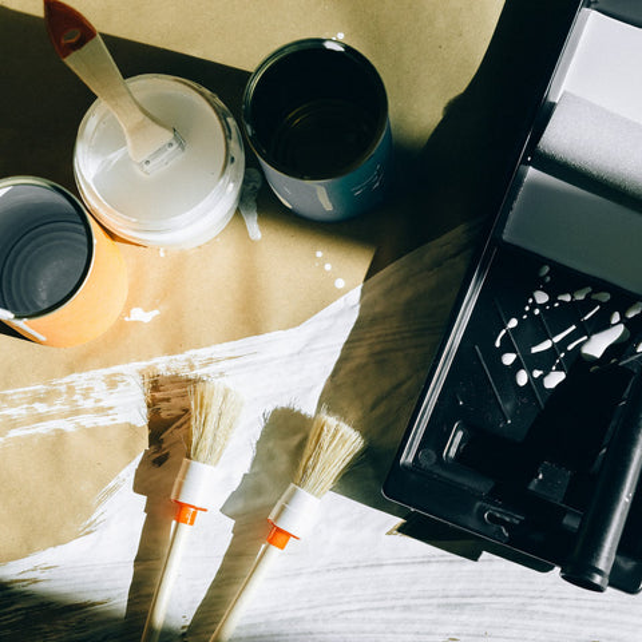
(1) The white paint inside can near (174, 185) less wide than 0.081 m? (Y/N)
Solution: N
(2) From this vantage point, how far off is the white paint inside can near (174, 185)? Reply in plain English.
Solution: Relative to the camera, the white paint inside can near (174, 185) sits at a depth of 0.682 m.
(3) Can the hand, opened 0.055 m, get around the paint can near (320, 129)? (Y/N)
Solution: N
